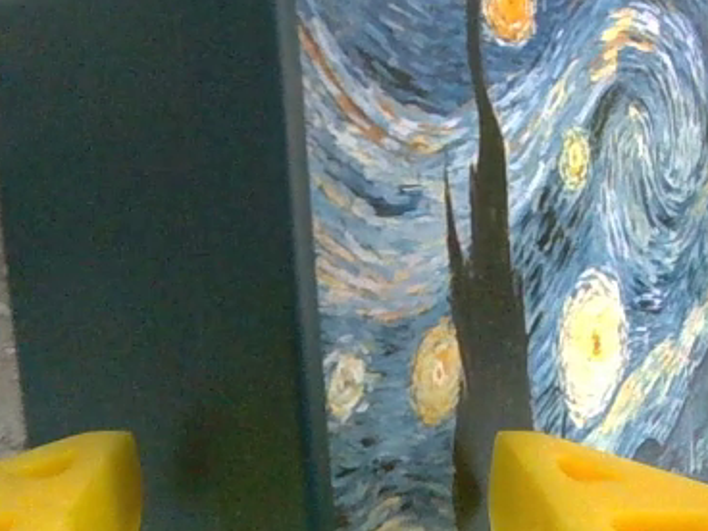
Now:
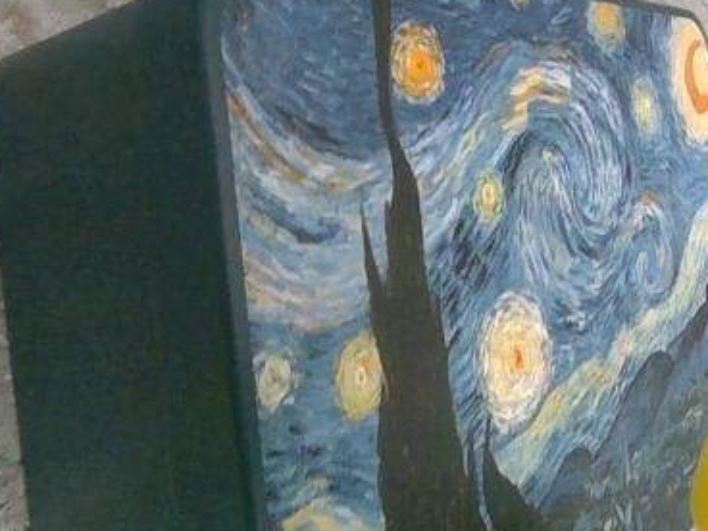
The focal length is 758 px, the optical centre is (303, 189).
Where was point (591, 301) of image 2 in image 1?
[667, 276]
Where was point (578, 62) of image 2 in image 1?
[666, 5]
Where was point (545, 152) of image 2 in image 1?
[631, 109]
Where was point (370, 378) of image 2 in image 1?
[448, 374]
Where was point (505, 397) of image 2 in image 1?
[582, 387]
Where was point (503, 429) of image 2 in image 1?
[578, 424]
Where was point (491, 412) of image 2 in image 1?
[568, 406]
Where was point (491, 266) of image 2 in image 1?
[574, 240]
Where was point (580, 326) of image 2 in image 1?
[655, 304]
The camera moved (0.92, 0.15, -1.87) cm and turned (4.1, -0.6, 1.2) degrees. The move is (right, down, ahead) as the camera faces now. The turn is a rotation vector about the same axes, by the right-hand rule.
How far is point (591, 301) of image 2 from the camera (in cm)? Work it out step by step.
In image 1: (667, 276)
Lens distortion: small
Without the rotation = (667, 276) rotated by (-4.1, 0.6, -1.2) degrees = (683, 324)
Parallax in x = 683 - 591 = 92 px
Pixels from centre = 683 - 303 = 380 px
Depth = (focal length · move right - pixels from centre · move ahead) / parallax = (758 · 0.92 - 380 · (-1.87)) / 92 = (697.36 - (-710.6)) / 92 = 1407.96 / 92 = 15.3 cm
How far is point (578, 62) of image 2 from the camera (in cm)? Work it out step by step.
In image 1: (666, 5)
Lens distortion: small
Without the rotation = (666, 5) rotated by (-4.1, 0.6, -1.2) degrees = (667, 53)
Parallax in x = 667 - 578 = 89 px
Pixels from centre = 667 - 303 = 364 px
Depth = (focal length · move right - pixels from centre · move ahead) / parallax = (758 · 0.92 - 364 · (-1.87)) / 89 = (697.36 - (-680.68)) / 89 = 1378.04 / 89 = 15.5 cm
